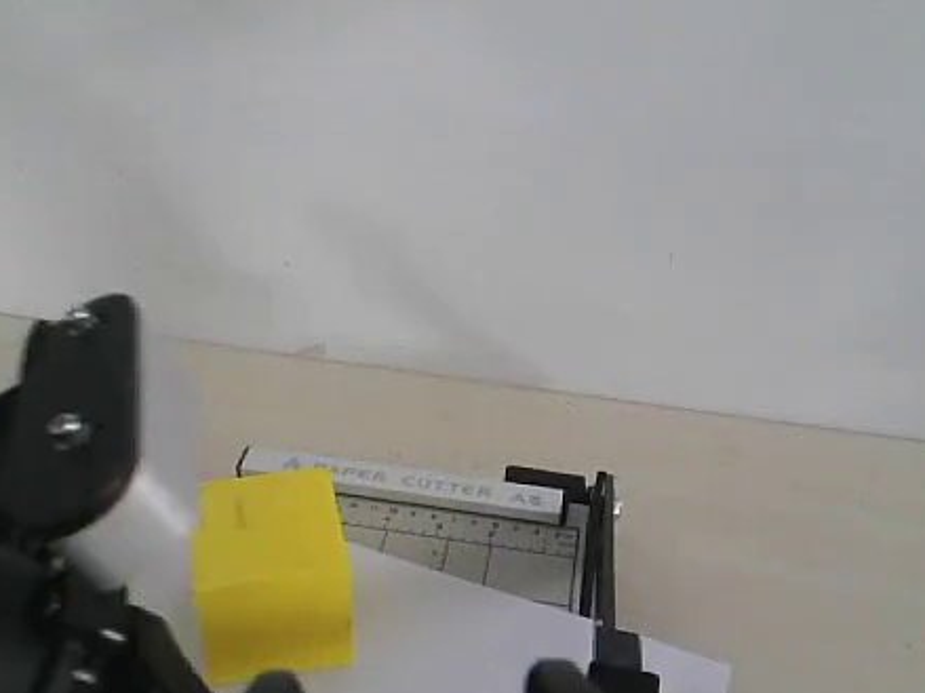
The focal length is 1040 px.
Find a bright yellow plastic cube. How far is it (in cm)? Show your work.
Pixel: (272, 584)
Edge pixels: (192, 585), (349, 566)
Apparent size = √((349 - 192)² + (585 - 566)²) = 158 px
Physical size ≈ 6.0 cm
Depth = focal length × physical size / apparent size = 1040 × 6.0 / 158 = 39.5 cm
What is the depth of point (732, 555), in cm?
53.5
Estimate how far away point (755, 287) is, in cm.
56.2
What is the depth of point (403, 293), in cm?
62.5
